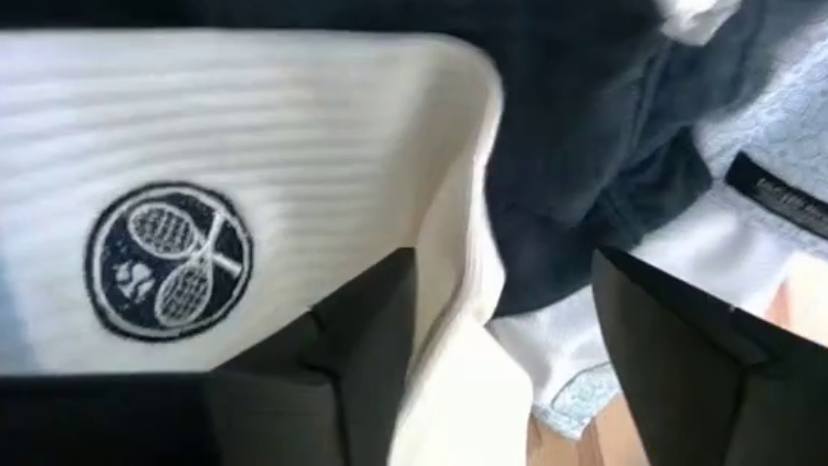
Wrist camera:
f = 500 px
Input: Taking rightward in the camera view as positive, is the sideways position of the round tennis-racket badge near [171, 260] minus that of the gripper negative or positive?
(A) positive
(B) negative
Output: B
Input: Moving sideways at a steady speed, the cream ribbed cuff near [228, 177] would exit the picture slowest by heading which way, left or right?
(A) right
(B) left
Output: A
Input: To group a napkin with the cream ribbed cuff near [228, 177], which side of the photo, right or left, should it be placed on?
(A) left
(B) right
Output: A
